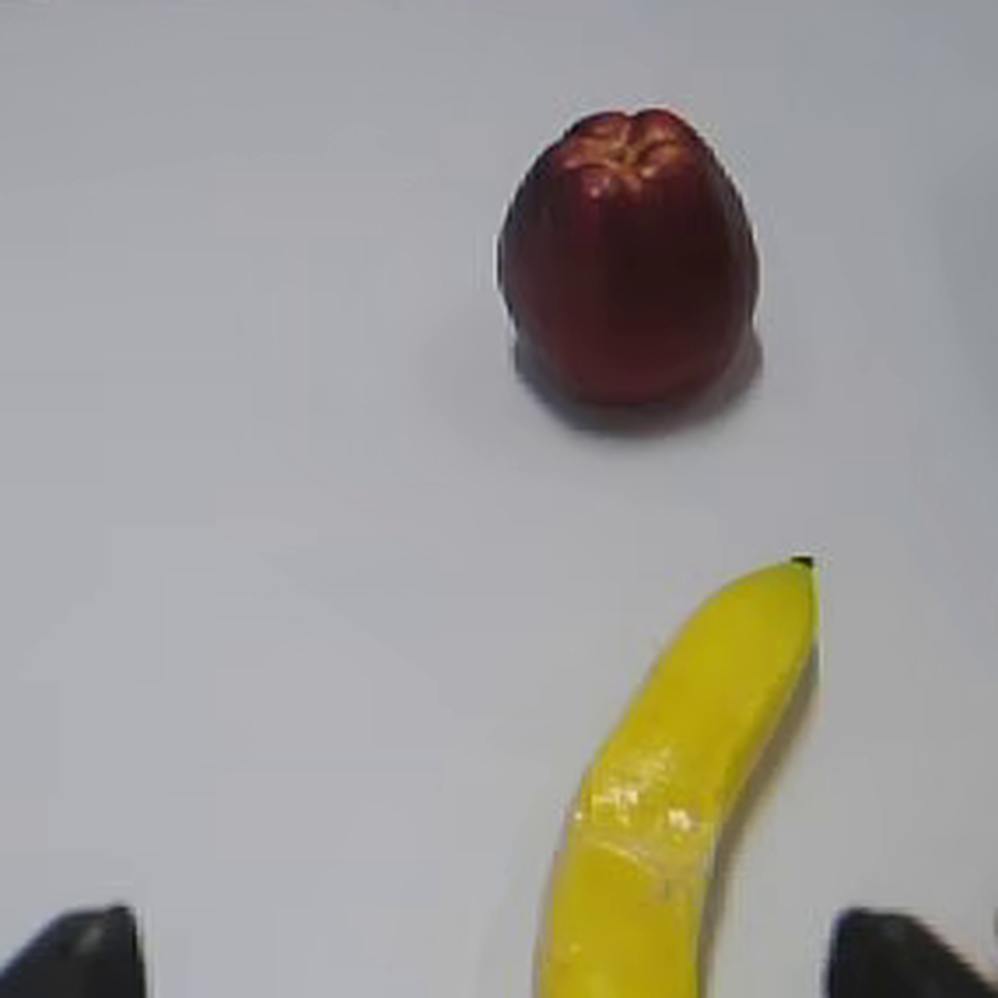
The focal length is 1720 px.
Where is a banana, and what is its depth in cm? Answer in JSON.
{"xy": [670, 947], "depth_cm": 34.9}
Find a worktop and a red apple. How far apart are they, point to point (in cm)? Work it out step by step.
Worktop: pixel (26, 488), depth ≈ 48.1 cm
Red apple: pixel (625, 260), depth ≈ 45.4 cm
Offset across the image ≈ 17.5 cm
Depth offset = 48.1 − 45.4 = 2.7 cm
Total distance = √(offset across the image² + depth offset²) = √(17.5² + 2.7²) = 17.7 cm
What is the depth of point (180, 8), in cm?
66.2
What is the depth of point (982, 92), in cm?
60.2
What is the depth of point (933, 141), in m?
0.583
